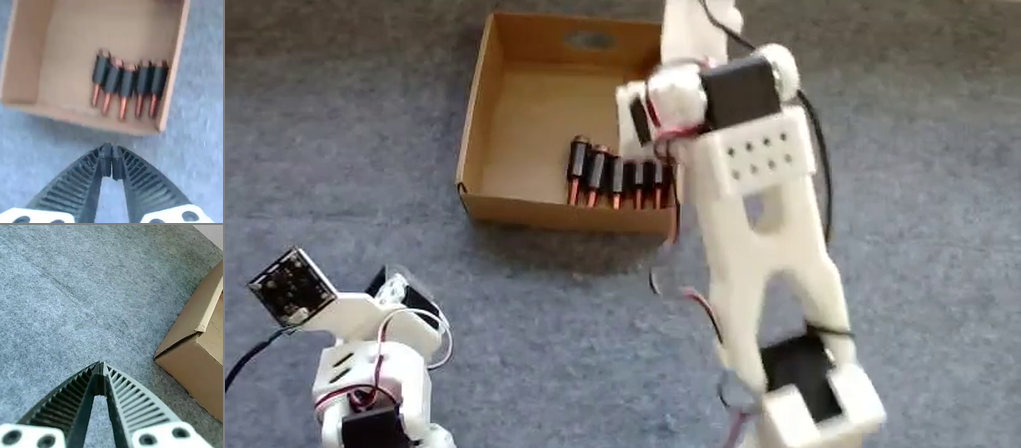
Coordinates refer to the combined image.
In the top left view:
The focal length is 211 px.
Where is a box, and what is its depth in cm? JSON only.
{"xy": [25, 55], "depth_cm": 26.1}
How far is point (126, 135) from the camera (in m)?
0.28
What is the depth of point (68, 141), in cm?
29.4
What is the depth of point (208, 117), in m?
0.27
